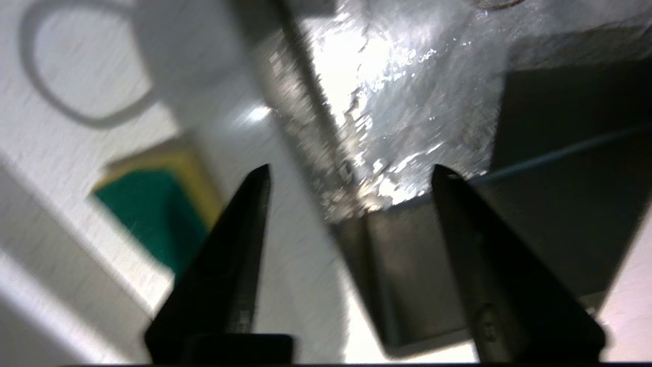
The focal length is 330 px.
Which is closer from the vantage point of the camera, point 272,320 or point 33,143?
point 33,143

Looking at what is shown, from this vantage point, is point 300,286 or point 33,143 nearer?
point 33,143

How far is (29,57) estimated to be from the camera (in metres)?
0.16

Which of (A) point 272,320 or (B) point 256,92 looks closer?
(B) point 256,92

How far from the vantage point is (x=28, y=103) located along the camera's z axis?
166mm

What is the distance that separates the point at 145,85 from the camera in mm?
167

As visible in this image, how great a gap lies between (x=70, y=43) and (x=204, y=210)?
0.10 m

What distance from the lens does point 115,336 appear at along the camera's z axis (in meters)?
0.22

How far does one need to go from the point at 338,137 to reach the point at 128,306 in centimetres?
22.0

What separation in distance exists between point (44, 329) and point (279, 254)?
0.14 meters

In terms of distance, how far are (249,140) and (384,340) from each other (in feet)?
0.72

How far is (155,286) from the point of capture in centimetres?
23.7

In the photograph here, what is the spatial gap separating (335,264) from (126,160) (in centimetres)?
14.7

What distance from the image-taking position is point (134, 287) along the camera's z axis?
0.771 ft

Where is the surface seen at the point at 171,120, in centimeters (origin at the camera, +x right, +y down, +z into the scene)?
(-8.3, -3.7, 17.7)

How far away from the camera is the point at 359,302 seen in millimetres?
259

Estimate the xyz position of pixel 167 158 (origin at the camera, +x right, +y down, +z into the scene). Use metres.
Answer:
(-0.089, -0.017, 0.186)

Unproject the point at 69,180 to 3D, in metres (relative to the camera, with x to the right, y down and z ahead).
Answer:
(-0.147, -0.005, 0.189)

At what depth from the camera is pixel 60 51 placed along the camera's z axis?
15.6cm

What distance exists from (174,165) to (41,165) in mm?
73

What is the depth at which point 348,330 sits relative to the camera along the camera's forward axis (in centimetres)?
27.7
